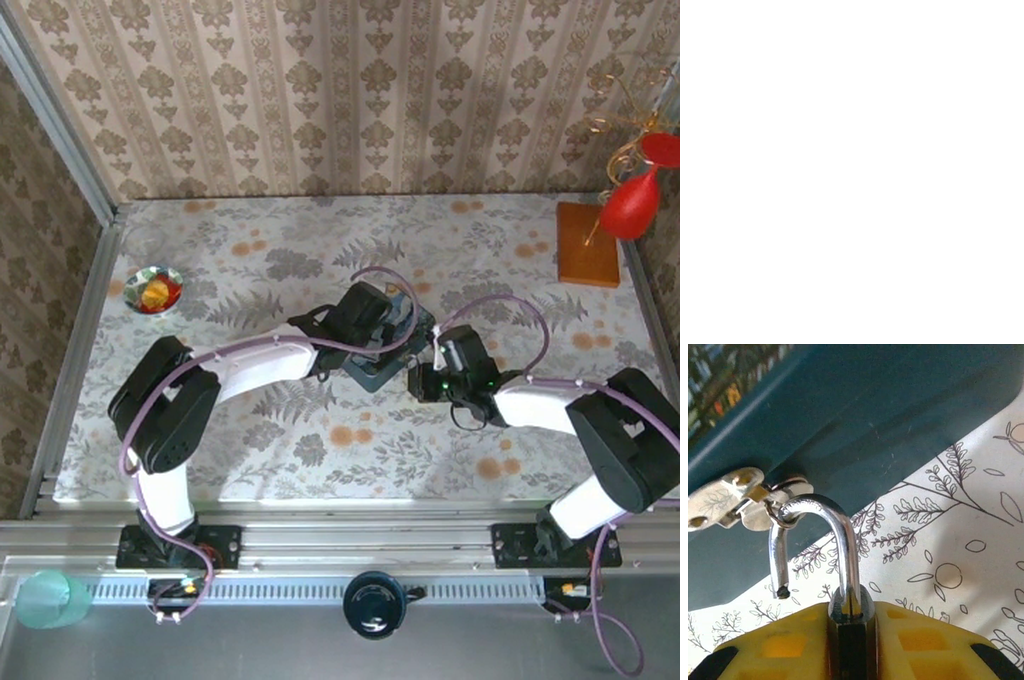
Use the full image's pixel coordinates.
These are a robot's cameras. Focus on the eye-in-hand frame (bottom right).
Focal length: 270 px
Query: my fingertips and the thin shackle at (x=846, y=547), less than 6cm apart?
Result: yes
